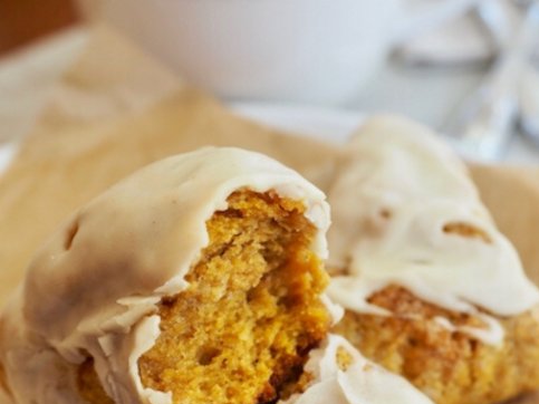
<question>how far is it the glazed scone near (431, 272) to the spot at pixel (521, 344)
No need to be exact. Say it as you would aloud.</question>
<answer>Three centimetres.</answer>
<question>Estimate depth: the glazed scone near (431, 272). No need to be exact. Say it as you would aloud.</question>
<answer>Forty-three centimetres.</answer>
<question>Estimate depth: the spot at pixel (250, 167). No need to be exact. Say it as you would aloud.</question>
<answer>Thirty-seven centimetres.</answer>
<question>For this image, determine the depth of the spot at pixel (521, 344). No need to be exact. Say it as you would aloud.</question>
<answer>Forty-three centimetres.</answer>
<question>Estimate depth: the spot at pixel (515, 313). No need to be exact. Say it as you would aloud.</question>
<answer>Forty-three centimetres.</answer>
